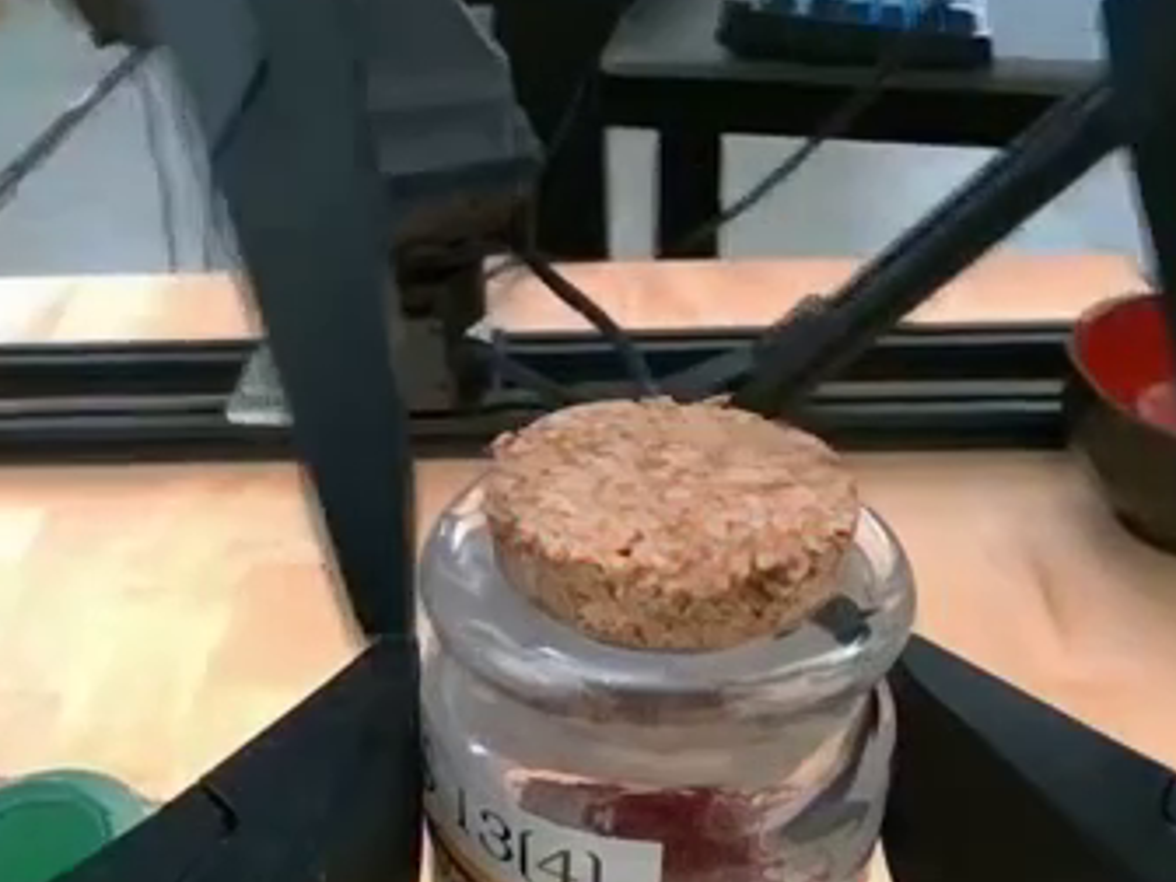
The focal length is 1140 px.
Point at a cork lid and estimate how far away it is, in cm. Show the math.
Location: (666, 505)
Opposite edges: (488, 525), (855, 525)
Size in the image = 855 - 488 = 367 px
Real size: about 2.9 cm
Distance = focal length * real size / size in the image = 1140 * 2.9 / 367 = 9.0 cm
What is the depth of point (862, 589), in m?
0.088
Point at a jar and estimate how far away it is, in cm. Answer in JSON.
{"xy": [656, 782], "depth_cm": 8.8}
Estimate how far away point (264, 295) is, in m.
0.088
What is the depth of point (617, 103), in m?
0.707
